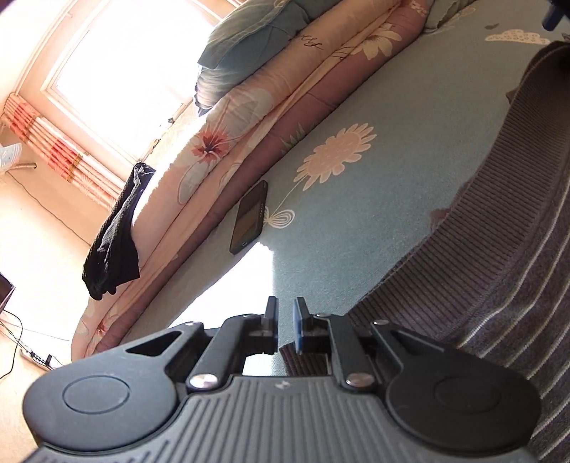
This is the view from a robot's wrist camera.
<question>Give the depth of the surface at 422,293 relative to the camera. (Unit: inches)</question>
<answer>About 5.5 inches</answer>
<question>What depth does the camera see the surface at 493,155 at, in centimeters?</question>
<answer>About 14.9 centimeters</answer>
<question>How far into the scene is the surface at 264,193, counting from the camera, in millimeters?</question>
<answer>About 493 millimeters</answer>
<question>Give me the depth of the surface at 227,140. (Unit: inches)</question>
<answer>About 20.7 inches</answer>
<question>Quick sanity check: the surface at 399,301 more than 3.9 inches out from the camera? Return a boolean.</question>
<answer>True</answer>
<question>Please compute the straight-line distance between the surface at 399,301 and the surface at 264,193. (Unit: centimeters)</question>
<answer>About 38.2 centimeters</answer>
